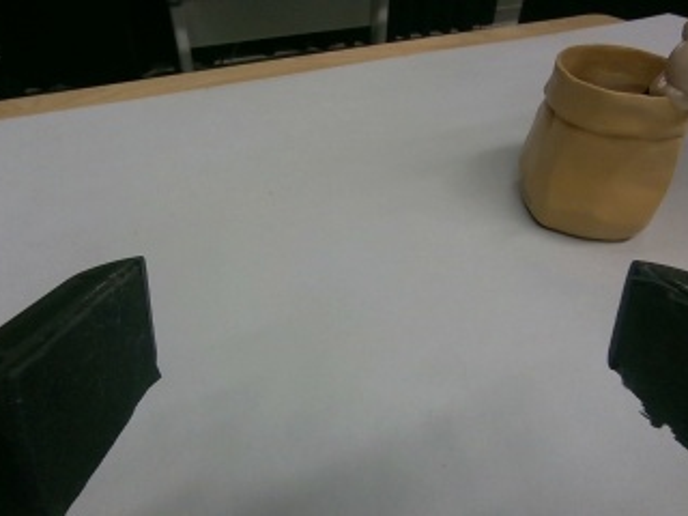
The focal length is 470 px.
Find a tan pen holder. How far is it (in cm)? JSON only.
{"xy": [607, 132], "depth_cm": 21.8}
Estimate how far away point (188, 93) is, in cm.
39.6
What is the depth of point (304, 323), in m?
0.21
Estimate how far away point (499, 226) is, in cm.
26.4
